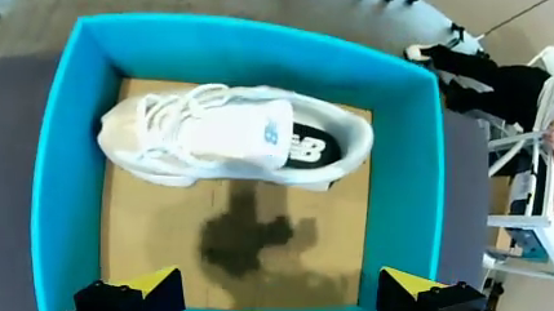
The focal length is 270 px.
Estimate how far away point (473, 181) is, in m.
0.437
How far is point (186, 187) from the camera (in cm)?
31.3
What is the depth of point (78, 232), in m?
0.222
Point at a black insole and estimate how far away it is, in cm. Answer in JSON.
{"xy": [317, 149], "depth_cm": 30.8}
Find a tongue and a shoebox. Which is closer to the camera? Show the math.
Tongue: at (235, 132), depth ≈ 23.5 cm
Shoebox: at (279, 262), depth ≈ 33.1 cm
Depths: 23.5 < 33.1
Closer to the camera: tongue
